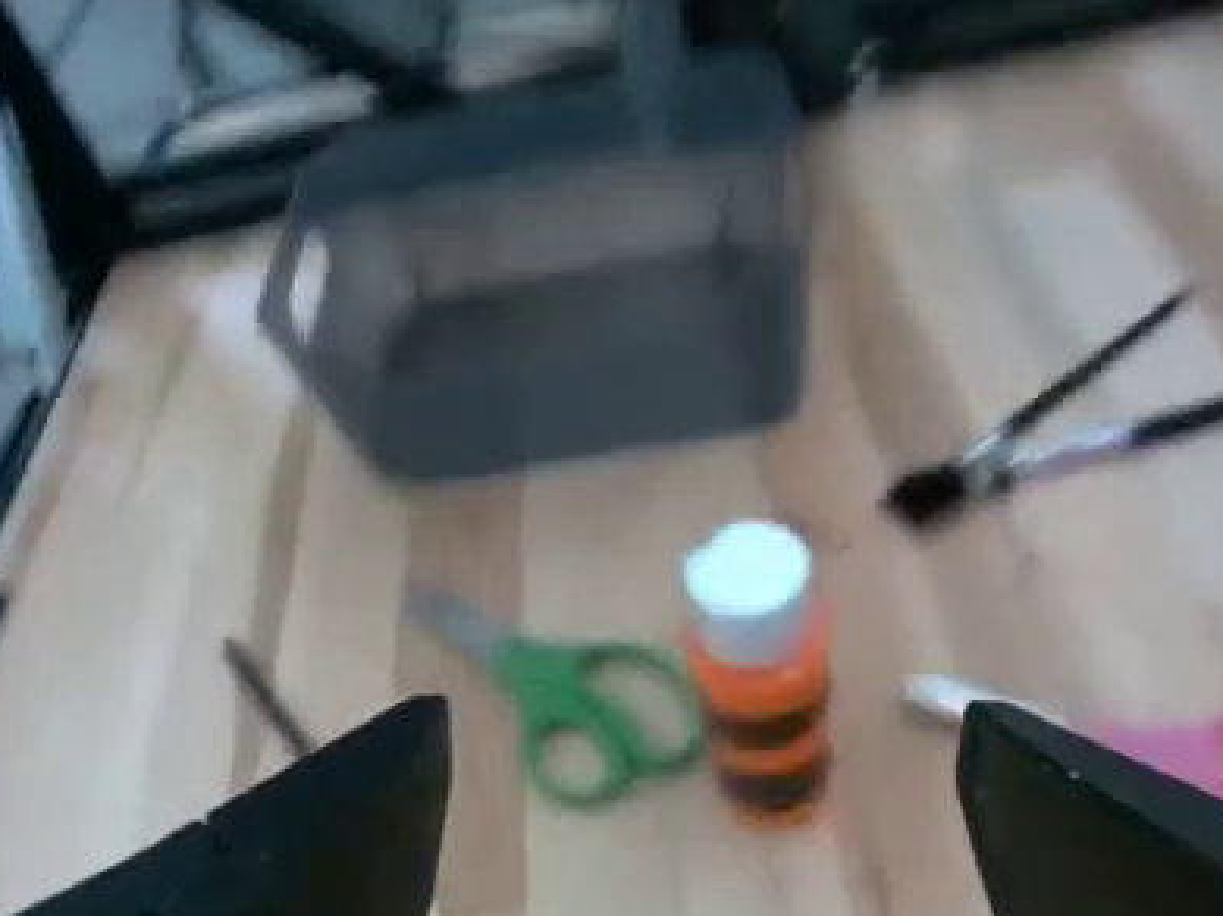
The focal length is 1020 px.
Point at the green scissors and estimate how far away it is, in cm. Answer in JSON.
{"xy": [544, 672], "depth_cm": 33.1}
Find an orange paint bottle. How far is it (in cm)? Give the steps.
Pixel: (747, 575)
Endpoints: (695, 675), (829, 670)
Size in pixels = √((829 − 695)² + (675 − 670)²) = 134 px
Real size ≈ 3.1 cm
Depth = focal length × real size / size in pixels = 1020 × 3.1 / 134 = 23.6 cm
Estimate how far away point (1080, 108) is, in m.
0.483
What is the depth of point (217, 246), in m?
0.562
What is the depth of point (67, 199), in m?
0.534
